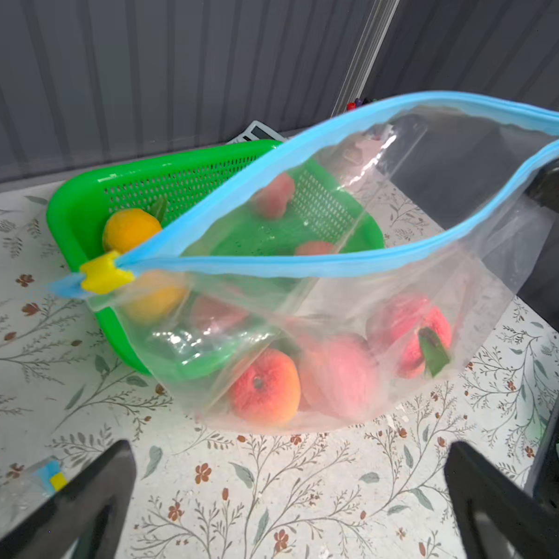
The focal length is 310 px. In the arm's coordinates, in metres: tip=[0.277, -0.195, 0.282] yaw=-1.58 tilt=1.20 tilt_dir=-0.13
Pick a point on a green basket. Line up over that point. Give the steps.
Green basket: pixel (180, 177)
Going straight down, the gripper lands at: (213, 530)
Offset right in the image ~ -0.109 m
Offset up in the image ~ 0.351 m
Image right, in the arm's axes = (cos(yaw), sin(yaw)) = (cos(-1.58), sin(-1.58)) = (-0.009, -1.000)
Image up, in the arm's axes = (-sin(yaw), cos(yaw)) = (1.000, -0.009)
Move = offset right * image right + offset up * image up = -0.109 * (-0.009, -1.000) + 0.351 * (1.000, -0.009) = (0.352, 0.106) m
Goal = tip + move = (0.277, -0.195) + (0.352, 0.106) = (0.629, -0.089) m
Distance to move = sqrt(0.352**2 + 0.106**2) = 0.368 m
Lined up already (within 0.02 m)? 0.368 >= 0.02, so no
